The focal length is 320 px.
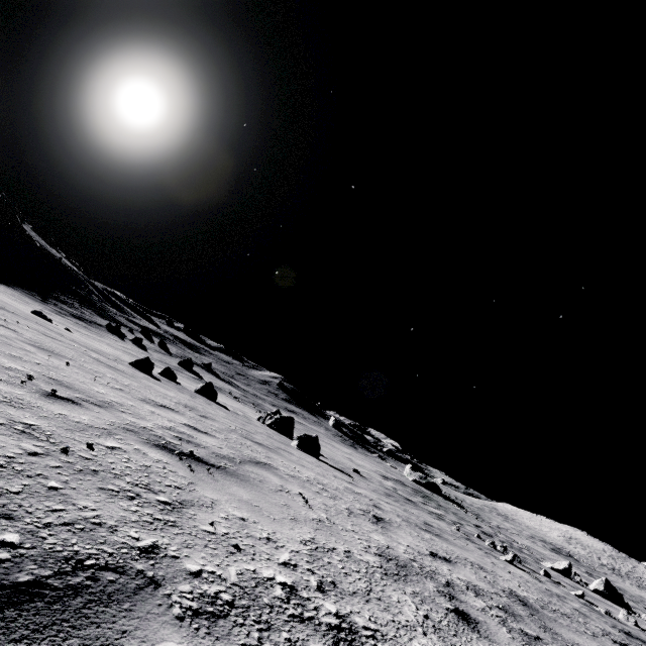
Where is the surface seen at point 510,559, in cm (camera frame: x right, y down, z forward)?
(510, 645, 880)

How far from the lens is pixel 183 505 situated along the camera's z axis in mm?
2133

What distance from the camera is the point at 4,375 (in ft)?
9.70

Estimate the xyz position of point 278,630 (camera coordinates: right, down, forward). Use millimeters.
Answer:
(-193, 1318, 1385)

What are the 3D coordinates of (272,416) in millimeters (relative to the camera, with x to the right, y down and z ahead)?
(-2964, 5429, 18781)

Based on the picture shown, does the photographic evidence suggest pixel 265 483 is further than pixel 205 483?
Yes

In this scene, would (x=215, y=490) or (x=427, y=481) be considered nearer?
(x=215, y=490)

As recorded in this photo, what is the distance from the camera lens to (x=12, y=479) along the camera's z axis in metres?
1.51

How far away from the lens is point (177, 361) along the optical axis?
38.9 meters

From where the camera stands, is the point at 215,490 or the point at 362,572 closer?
the point at 362,572

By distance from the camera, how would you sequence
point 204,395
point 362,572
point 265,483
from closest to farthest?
1. point 362,572
2. point 265,483
3. point 204,395

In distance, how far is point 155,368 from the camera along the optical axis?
22.9m

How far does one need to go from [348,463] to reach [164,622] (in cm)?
2376

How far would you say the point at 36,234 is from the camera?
58.9m

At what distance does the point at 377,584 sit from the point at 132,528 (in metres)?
1.84

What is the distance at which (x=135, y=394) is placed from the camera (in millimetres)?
5578

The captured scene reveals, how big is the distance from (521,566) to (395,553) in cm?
948

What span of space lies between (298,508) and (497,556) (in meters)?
8.84

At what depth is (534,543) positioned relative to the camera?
2004 inches

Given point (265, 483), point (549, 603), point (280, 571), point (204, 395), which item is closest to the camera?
point (280, 571)

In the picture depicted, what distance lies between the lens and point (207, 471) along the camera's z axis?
10.4 ft

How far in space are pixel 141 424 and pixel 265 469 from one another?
187 centimetres

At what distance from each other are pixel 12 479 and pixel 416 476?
65702 millimetres
